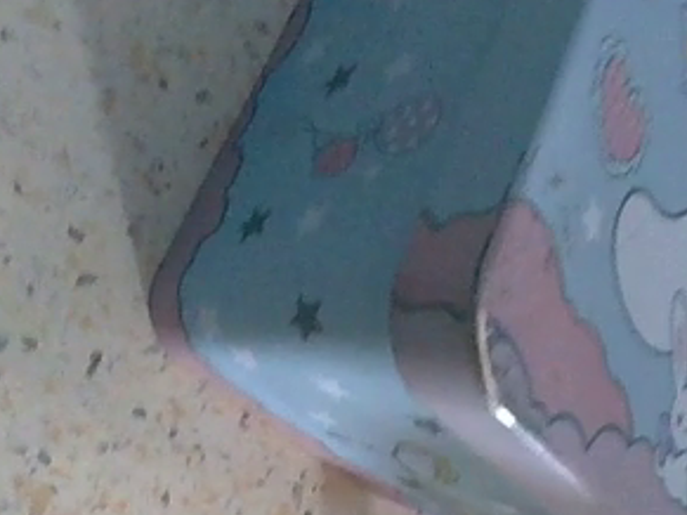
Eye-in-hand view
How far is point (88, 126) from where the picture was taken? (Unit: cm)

15.9 centimeters, roughly.

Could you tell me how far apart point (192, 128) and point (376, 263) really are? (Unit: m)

Around 0.060 meters.

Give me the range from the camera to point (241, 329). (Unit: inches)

The depth is 5.8 inches.

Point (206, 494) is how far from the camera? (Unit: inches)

Looks like 6.8 inches.

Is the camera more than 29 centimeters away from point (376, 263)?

No.

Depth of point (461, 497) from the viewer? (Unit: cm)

Somewhere near 16.8 centimeters.

